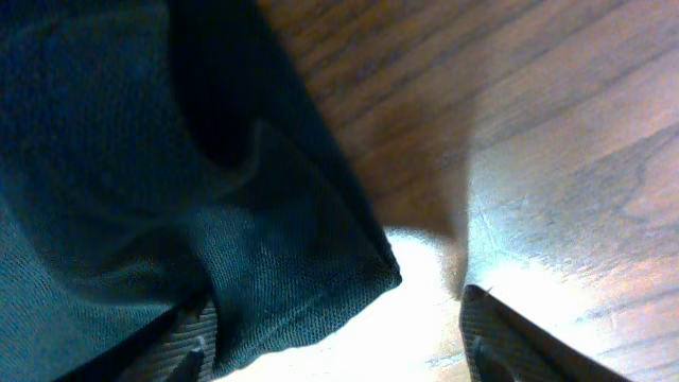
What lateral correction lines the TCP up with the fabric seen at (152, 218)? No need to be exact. 4 centimetres left or so.
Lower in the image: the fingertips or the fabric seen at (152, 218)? The fingertips are lower in the image.
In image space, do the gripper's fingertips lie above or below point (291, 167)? The gripper's fingertips appear below point (291, 167) in the image.
